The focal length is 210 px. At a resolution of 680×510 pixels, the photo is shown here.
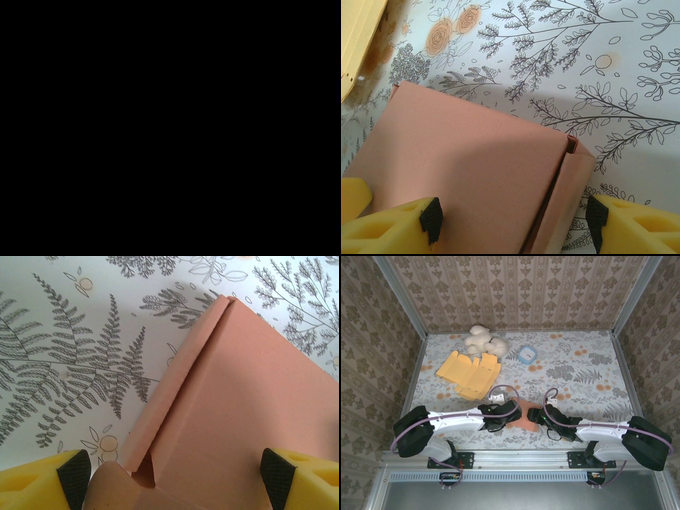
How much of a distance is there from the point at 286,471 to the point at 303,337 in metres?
0.146

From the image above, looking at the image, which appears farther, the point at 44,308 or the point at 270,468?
the point at 44,308

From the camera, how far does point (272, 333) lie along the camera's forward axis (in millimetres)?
115

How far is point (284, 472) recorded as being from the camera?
0.249 ft

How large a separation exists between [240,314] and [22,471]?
11.7cm

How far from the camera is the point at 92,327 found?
0.416 ft

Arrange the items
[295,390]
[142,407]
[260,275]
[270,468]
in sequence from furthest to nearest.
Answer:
[260,275]
[142,407]
[295,390]
[270,468]

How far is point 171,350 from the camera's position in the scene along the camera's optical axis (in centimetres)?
14.2

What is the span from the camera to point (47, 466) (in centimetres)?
7.2

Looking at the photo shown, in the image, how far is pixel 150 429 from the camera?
9.1 cm

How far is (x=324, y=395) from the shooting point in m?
0.122

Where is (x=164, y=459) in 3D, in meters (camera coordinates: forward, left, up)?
(0.082, 0.003, -0.031)

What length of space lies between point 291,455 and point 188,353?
62 mm

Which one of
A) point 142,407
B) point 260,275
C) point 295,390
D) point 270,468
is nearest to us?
point 270,468

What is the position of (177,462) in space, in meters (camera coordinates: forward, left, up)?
(0.084, -0.002, -0.032)

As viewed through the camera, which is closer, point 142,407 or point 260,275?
point 142,407

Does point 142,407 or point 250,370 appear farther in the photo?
point 142,407

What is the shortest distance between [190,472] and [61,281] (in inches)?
5.05

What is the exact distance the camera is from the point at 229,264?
158 millimetres

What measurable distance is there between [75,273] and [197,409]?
4.38 inches

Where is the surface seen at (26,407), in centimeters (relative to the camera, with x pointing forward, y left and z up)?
(11.5, 8.2, -1.3)

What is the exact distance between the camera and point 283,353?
11.5cm

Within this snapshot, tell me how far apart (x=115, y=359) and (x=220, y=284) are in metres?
0.097
